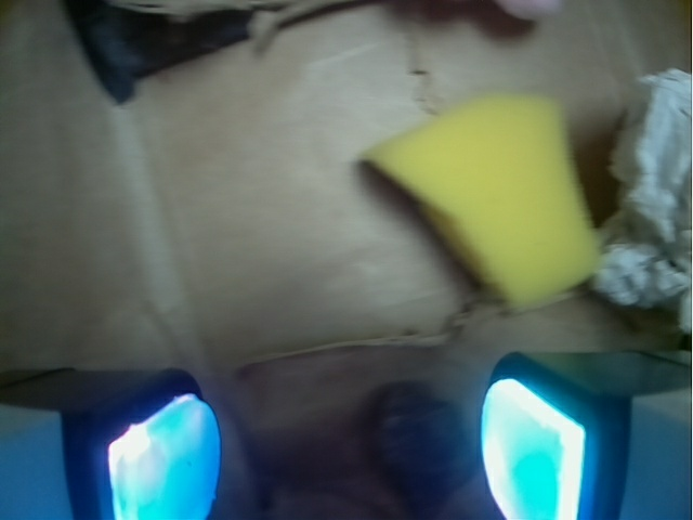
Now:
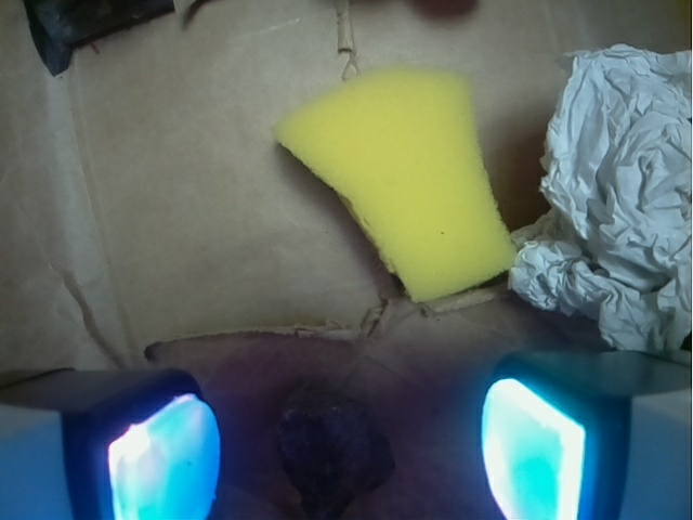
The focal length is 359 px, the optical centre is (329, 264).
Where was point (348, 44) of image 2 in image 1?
[423, 67]
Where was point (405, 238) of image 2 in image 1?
[507, 250]
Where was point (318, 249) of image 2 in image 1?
[400, 262]
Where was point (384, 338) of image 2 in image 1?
[467, 341]
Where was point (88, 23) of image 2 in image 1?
[155, 51]
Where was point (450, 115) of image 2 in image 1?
[544, 136]
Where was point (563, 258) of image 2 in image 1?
[646, 258]
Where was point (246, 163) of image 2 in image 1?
[326, 184]
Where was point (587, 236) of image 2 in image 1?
[675, 241]
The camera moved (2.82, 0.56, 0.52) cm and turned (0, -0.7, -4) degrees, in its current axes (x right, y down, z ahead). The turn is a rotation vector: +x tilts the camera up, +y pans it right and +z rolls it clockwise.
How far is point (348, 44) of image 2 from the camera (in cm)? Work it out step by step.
Same point in image 1: (423, 67)
Lens distortion: small
With the camera's turn undone = (423, 67) rotated by (0, 0.7, 4) degrees = (441, 74)
Disparity in x = 441 - 348 = 93 px
Pixels from centre = 441 - 329 = 112 px
Depth = (focal length * move right - pixels from centre * move ahead) / disparity = (359 * 2.82 - 112 * 0.52) / 93 = (1012.38 - 58.24) / 93 = 954.14 / 93 = 10.3 cm
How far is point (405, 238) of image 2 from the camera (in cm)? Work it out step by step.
Same point in image 1: (507, 250)
Lens distortion: small
With the camera's turn undone = (507, 250) rotated by (0, 0.7, 4) degrees = (513, 263)
Disparity in x = 513 - 405 = 108 px
Pixels from centre = 513 - 329 = 184 px
Depth = (focal length * move right - pixels from centre * move ahead) / disparity = (359 * 2.82 - 184 * 0.52) / 108 = (1012.38 - 95.68) / 108 = 916.7 / 108 = 8.5 cm
